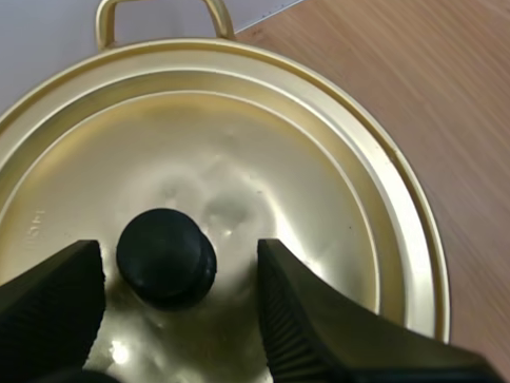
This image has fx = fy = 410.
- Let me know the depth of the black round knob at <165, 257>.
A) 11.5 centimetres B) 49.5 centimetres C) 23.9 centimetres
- A)
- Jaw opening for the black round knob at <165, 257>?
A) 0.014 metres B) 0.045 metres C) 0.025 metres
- C)
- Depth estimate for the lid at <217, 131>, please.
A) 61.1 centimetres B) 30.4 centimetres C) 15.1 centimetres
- C)
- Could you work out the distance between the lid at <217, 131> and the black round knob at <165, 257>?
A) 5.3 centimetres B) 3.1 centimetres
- A)
